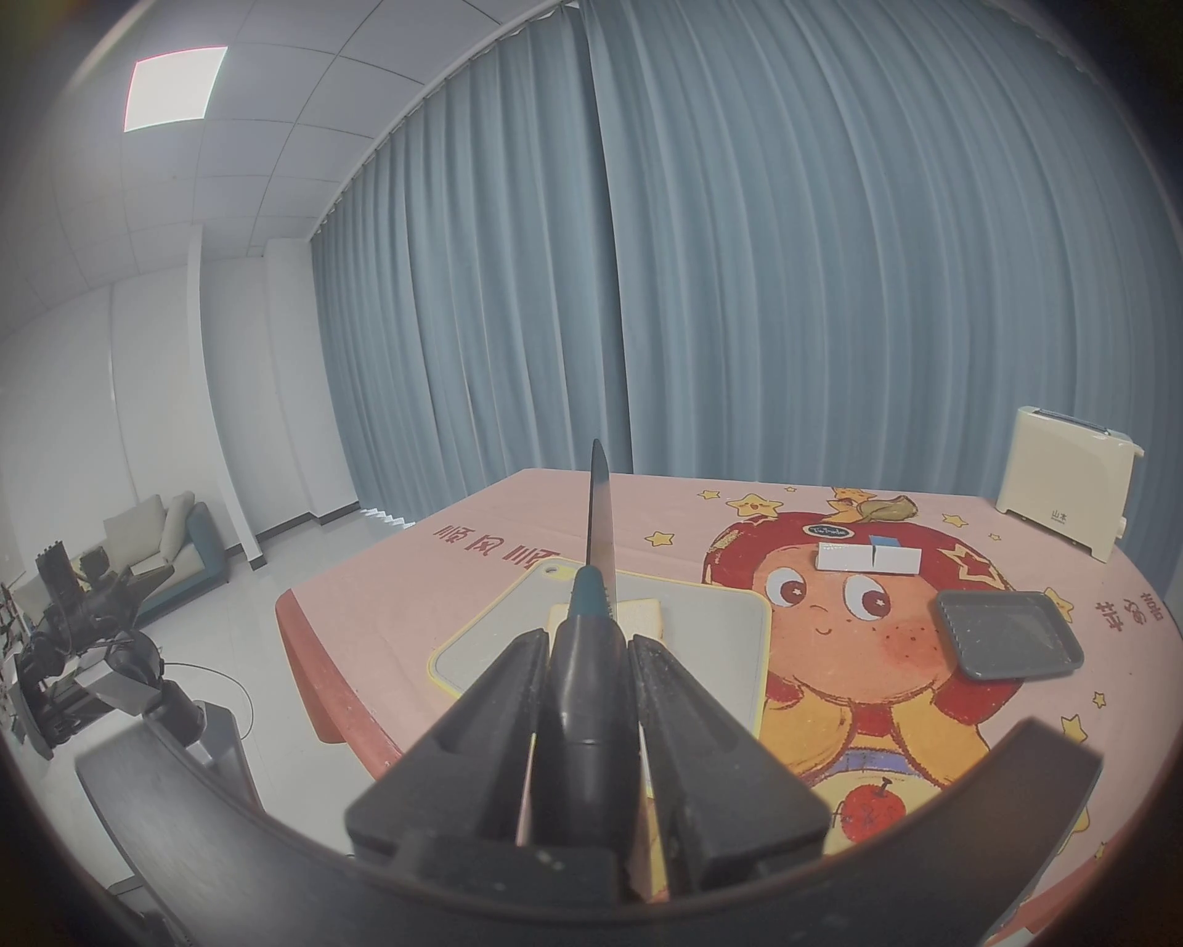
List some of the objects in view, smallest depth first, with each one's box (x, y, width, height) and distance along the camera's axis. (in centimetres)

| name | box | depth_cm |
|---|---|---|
| grey cutting board | [429, 558, 342, 176] | 23.5 |
| bread slice | [545, 598, 118, 49] | 25.6 |
| white box | [816, 542, 58, 30] | 28.1 |
| blue curtain | [312, 9, 320, 509] | 134.5 |

